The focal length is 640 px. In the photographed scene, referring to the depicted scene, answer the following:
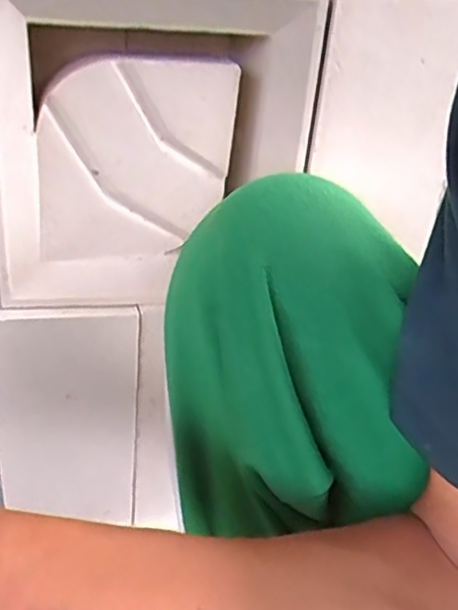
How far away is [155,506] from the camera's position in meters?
0.499

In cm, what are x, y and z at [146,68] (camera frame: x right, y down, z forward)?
(-5.0, -14.3, 39.3)

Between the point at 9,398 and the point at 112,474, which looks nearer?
the point at 9,398

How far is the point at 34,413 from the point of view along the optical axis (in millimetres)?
438

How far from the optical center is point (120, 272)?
0.442 m

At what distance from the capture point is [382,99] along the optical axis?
42.0cm

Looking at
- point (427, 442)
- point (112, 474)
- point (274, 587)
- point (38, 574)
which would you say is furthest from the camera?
point (112, 474)

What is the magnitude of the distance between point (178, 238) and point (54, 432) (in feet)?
0.546

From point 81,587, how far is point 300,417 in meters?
0.142

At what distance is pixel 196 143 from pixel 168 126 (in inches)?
0.85

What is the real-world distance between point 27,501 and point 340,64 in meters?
0.375

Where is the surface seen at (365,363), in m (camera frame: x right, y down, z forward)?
(0.070, 0.030, 0.330)

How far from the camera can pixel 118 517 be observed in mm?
511

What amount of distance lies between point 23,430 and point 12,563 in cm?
22.2

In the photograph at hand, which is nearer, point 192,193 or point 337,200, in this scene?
point 337,200

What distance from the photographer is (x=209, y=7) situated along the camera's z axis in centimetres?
37.5

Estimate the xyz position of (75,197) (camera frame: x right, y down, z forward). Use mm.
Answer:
(-101, -71, 419)

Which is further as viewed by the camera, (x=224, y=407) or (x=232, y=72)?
(x=232, y=72)

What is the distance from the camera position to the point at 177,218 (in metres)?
0.447

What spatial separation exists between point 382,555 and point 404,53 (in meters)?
0.298

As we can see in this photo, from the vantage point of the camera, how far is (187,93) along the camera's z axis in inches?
16.01

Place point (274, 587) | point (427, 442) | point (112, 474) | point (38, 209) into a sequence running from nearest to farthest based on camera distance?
point (274, 587) < point (427, 442) < point (38, 209) < point (112, 474)

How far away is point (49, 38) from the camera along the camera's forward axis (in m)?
0.408
